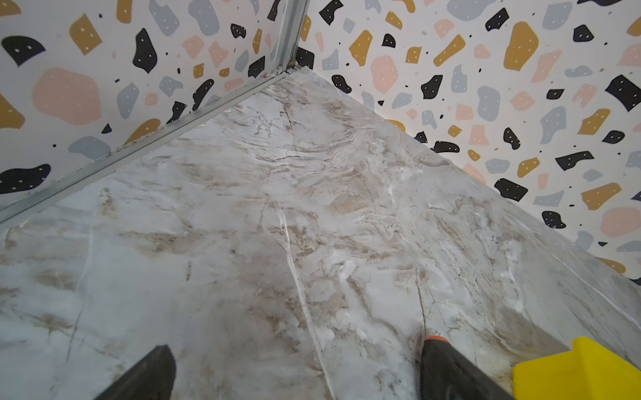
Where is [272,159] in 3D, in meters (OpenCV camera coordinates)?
(-0.063, -0.048, 0.331)

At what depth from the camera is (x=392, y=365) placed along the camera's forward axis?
231mm

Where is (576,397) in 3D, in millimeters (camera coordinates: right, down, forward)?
(202, 146, 211)

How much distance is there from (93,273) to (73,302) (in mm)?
22

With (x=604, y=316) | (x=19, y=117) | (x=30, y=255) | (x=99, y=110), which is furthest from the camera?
(x=604, y=316)

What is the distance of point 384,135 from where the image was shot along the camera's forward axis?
475 mm

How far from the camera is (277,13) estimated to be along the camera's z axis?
0.467 meters

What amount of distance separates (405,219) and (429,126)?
0.835 ft

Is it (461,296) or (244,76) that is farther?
(244,76)

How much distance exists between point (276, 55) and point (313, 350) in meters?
0.499

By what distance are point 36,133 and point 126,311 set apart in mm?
189

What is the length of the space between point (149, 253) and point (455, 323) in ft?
1.028

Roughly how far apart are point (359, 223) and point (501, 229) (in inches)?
10.57

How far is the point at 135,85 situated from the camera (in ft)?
0.961

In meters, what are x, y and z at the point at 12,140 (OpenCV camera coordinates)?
(-0.274, -0.050, 0.213)

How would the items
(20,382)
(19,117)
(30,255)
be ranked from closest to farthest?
(20,382) < (30,255) < (19,117)

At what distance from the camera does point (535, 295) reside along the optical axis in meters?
0.364

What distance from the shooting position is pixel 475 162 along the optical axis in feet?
1.750

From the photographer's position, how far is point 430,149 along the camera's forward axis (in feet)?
1.807

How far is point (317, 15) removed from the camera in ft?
1.630

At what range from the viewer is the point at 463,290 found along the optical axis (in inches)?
12.56

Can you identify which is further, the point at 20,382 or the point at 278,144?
the point at 278,144

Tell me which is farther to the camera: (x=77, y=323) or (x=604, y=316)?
(x=604, y=316)
